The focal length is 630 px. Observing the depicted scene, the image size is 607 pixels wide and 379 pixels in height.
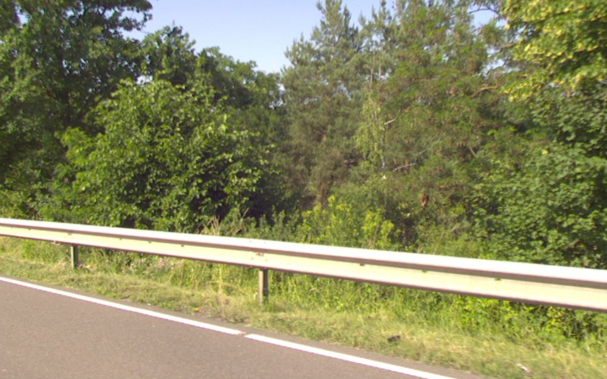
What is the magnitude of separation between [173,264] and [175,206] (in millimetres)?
2721

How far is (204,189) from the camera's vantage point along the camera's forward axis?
509 inches

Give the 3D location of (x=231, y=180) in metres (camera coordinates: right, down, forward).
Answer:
(-1.48, -0.19, 12.86)

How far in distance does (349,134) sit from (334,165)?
1544mm

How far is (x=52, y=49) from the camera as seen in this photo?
588 inches

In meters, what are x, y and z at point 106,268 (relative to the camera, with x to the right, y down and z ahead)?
(-3.77, 1.47, 11.94)

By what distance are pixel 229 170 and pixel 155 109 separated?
2.07m

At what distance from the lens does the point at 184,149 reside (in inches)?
492

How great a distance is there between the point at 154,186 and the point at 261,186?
2333 mm

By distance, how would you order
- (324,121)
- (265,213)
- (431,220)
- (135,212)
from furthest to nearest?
(324,121) > (431,220) > (265,213) > (135,212)

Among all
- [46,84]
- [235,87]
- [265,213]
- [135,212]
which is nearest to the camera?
[135,212]

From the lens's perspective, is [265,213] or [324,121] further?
[324,121]

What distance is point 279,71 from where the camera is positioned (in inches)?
1455

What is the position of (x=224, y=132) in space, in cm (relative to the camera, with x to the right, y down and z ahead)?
(-168, -117, 1320)

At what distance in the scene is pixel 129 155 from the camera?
12683 mm

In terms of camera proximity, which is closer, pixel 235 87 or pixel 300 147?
pixel 235 87

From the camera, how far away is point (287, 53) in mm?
37722

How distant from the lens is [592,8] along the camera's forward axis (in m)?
6.58

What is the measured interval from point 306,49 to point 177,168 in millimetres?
19667

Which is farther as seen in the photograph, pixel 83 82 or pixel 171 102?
pixel 83 82

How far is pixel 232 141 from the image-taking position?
13.4 m

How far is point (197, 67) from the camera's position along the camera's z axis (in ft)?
54.9

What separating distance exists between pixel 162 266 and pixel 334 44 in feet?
73.8
